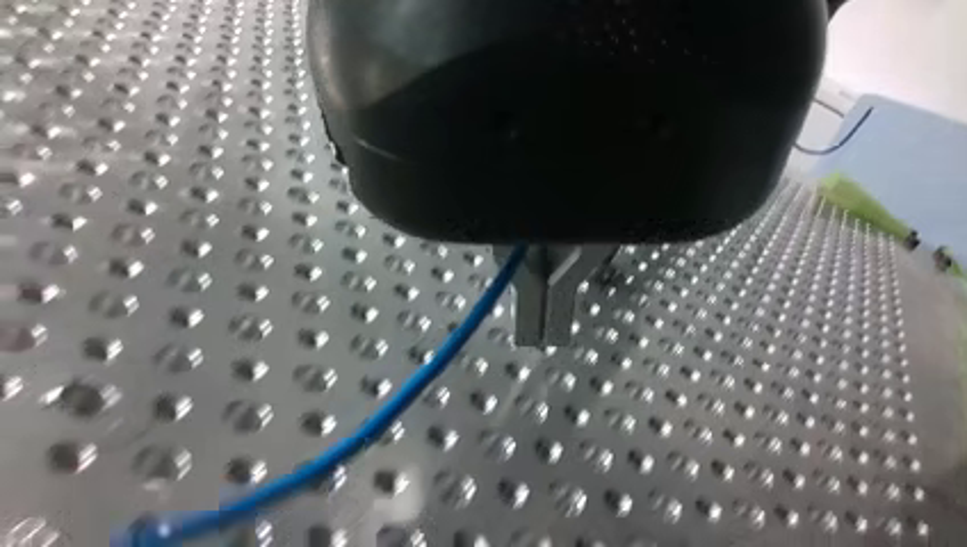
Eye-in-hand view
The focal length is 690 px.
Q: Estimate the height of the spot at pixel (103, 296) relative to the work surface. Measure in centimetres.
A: 0.0
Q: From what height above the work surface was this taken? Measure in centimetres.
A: 10.5
